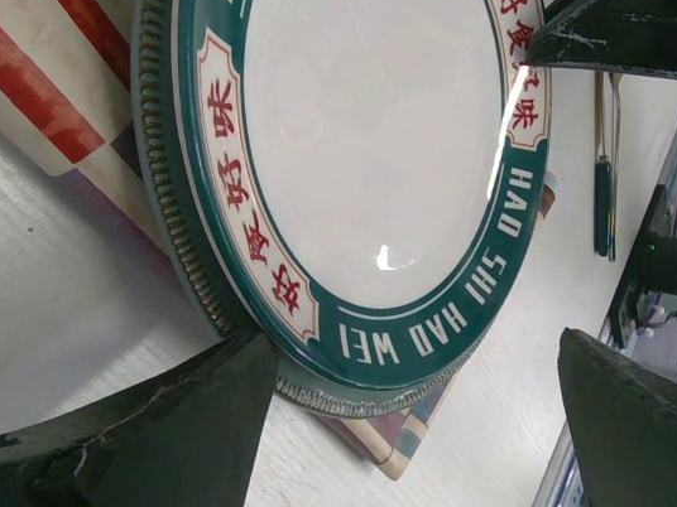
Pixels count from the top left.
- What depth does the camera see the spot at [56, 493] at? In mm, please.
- ~65mm
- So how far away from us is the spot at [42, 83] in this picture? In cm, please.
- ~12.5cm
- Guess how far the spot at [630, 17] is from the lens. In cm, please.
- ~22.7cm
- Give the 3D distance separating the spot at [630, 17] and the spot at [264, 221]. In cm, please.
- ~19.0cm
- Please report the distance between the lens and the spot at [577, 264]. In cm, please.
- ~41.3cm
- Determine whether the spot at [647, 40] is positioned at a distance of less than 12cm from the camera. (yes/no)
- no
